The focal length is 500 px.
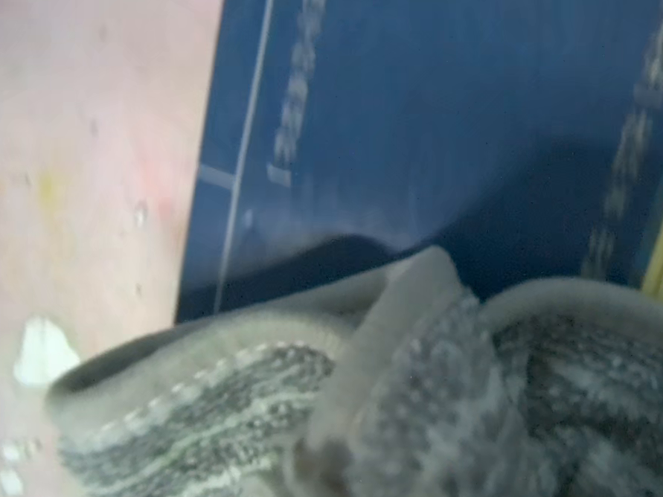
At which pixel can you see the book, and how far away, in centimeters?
(462, 27), 8.8 centimeters

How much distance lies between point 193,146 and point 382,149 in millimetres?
46

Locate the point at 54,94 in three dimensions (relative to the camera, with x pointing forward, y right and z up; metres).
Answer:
(0.137, -0.061, 0.034)

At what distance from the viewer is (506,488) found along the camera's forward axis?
68 mm

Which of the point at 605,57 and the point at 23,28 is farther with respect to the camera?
the point at 23,28

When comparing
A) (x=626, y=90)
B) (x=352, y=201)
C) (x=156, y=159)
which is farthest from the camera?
(x=156, y=159)

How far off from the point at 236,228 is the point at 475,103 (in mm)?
58

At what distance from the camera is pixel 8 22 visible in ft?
0.457

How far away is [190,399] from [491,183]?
6.3 cm

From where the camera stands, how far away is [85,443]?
106 millimetres

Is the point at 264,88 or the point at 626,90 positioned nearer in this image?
the point at 626,90

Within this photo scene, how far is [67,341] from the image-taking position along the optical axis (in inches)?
5.87

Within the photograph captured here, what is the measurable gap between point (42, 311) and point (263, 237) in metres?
0.068

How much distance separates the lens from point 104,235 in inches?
5.43

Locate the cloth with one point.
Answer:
(462, 453)

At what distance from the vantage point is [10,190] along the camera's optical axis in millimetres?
148

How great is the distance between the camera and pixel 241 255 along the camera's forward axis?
0.119 metres

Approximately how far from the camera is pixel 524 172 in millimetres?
85

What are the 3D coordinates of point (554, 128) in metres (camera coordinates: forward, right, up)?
(0.081, 0.039, 0.020)
